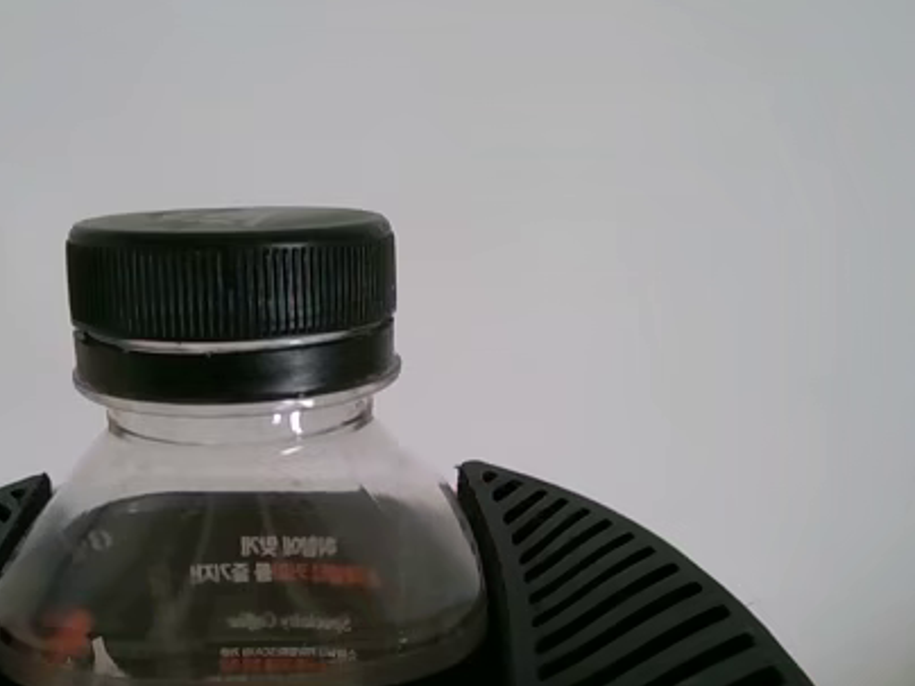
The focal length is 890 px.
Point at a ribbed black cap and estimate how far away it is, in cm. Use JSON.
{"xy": [243, 302], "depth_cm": 9.1}
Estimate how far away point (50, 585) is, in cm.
9.5
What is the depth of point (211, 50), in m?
0.498
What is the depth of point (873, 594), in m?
1.014
